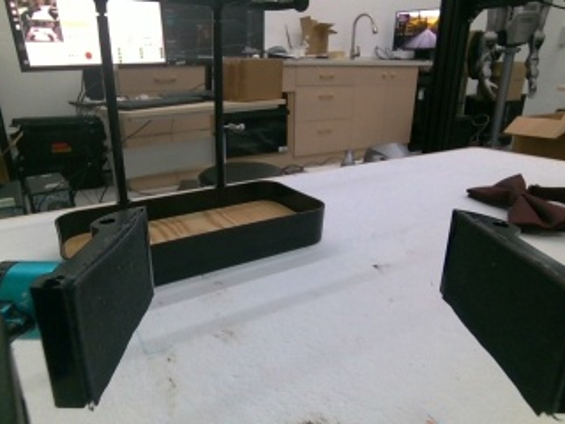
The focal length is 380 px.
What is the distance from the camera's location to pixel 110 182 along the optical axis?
2.640 m

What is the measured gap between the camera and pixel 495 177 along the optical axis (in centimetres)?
51.6

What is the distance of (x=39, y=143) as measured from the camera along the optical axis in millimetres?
2348

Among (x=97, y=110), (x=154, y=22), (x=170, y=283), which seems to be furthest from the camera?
(x=154, y=22)

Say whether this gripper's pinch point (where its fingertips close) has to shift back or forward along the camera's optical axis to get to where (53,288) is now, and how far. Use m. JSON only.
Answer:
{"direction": "back", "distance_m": 0.054}

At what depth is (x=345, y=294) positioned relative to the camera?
0.812ft

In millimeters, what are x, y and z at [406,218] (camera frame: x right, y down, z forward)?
(119, 6, 376)

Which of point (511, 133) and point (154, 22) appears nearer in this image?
point (154, 22)

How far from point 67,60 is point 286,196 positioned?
4.807 feet

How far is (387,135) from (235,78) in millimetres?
2194

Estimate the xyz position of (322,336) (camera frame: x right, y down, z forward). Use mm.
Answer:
(21, 67, 208)

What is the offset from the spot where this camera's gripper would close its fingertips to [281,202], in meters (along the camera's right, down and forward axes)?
(-0.004, -0.017, 0.258)

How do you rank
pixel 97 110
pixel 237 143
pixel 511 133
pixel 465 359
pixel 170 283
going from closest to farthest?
pixel 465 359, pixel 170 283, pixel 97 110, pixel 511 133, pixel 237 143

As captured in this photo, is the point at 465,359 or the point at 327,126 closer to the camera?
the point at 465,359

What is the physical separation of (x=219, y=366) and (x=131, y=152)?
1.784 metres

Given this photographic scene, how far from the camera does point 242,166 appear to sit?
1.479m

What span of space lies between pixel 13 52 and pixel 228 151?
1.542m

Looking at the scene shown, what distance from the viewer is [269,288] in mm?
252

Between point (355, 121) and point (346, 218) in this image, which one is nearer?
point (346, 218)

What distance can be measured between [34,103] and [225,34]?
1563 millimetres

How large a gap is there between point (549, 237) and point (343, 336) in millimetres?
235

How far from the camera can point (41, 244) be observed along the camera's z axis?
0.309 m

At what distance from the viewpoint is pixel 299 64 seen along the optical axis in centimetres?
286.3

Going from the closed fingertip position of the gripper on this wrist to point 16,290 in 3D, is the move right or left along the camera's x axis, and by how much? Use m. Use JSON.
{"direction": "left", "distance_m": 0.055}

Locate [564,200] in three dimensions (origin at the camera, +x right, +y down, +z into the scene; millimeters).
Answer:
(288, -12, 408)

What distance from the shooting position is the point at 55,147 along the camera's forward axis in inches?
94.33

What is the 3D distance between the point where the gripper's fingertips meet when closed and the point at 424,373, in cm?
11.8
